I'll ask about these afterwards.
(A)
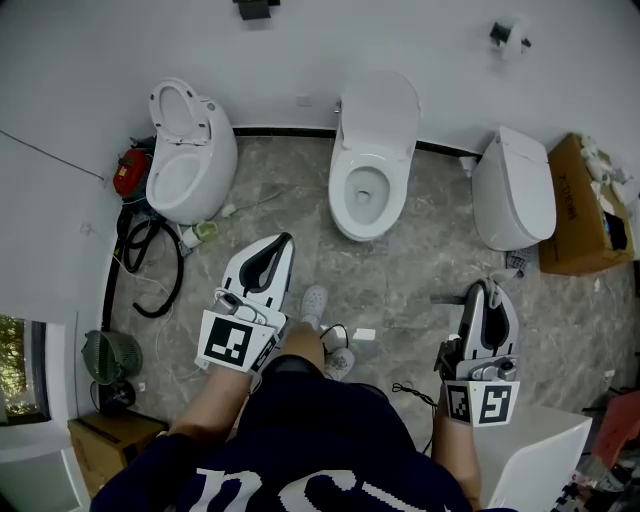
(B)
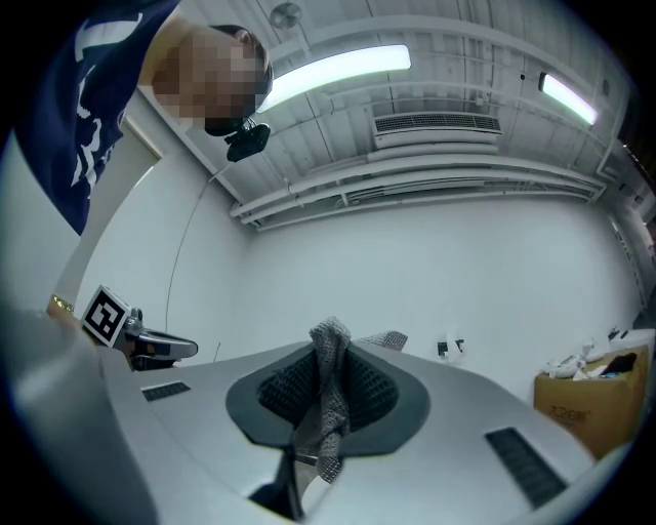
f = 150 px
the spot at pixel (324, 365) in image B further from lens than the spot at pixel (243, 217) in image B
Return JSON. {"estimate": false}
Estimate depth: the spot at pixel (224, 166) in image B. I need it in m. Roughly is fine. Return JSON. {"estimate_m": 1.6}
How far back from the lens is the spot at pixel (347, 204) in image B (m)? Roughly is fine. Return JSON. {"estimate_m": 1.8}
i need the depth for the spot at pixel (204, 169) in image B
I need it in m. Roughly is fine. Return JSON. {"estimate_m": 1.6}
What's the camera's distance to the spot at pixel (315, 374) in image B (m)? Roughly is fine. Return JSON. {"estimate_m": 0.1}
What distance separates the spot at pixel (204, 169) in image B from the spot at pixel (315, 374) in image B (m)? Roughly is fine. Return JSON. {"estimate_m": 2.7}
